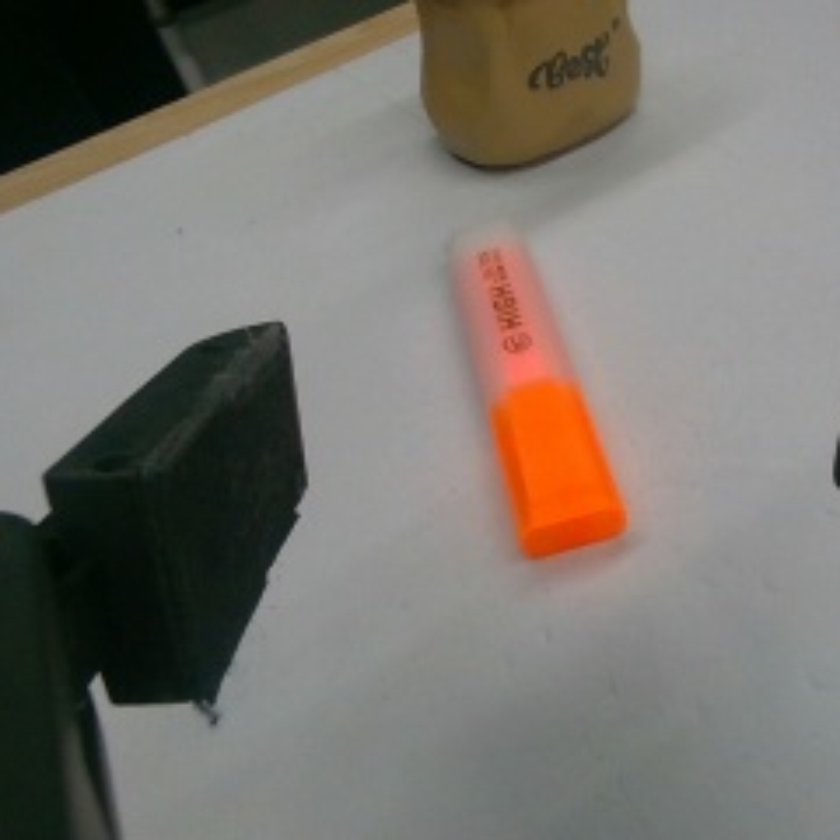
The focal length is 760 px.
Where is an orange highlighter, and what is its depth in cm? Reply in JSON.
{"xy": [554, 467], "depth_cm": 17.2}
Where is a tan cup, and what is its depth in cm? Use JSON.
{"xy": [530, 82], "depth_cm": 26.1}
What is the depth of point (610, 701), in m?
0.148
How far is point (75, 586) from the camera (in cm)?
7.1
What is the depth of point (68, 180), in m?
0.383
